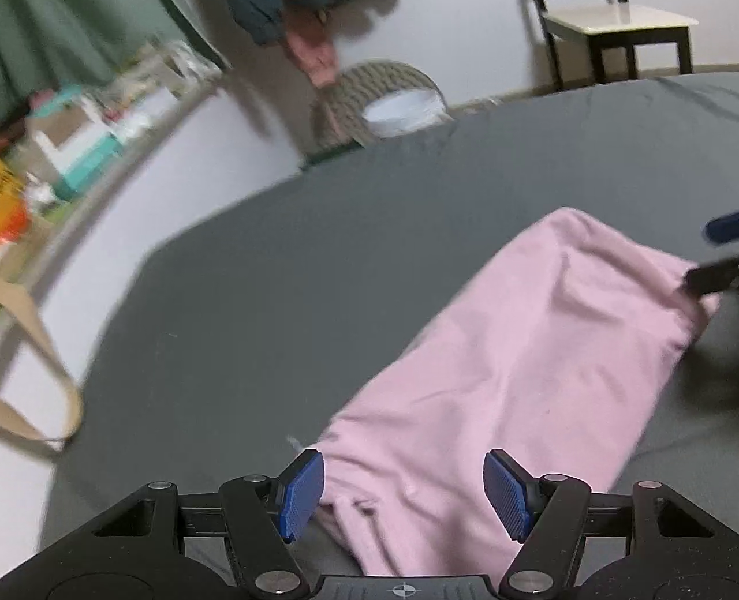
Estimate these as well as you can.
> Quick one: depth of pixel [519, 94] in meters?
1.502 meters
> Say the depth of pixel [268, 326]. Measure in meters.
0.394 meters
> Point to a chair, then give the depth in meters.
[607, 18], 0.976 meters
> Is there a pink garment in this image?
Yes
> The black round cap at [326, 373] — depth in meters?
Not in the image
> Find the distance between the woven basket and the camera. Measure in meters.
1.333 meters
